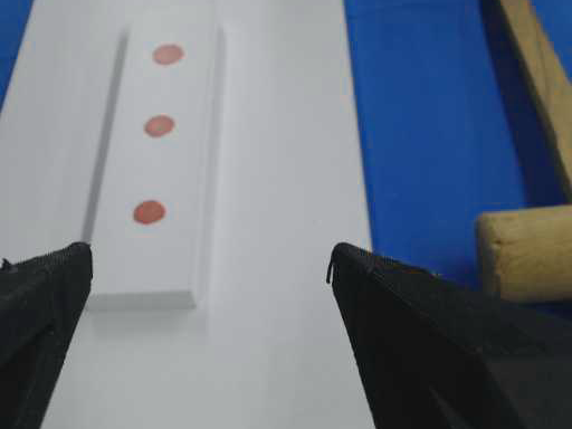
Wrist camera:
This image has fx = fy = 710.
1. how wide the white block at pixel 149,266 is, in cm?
~6.2 centimetres.
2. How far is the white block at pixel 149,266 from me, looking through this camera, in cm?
~35.7 centimetres.
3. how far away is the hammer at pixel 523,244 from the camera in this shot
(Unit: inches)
~12.2 inches.
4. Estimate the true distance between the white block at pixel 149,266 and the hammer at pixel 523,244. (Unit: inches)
~6.8 inches.
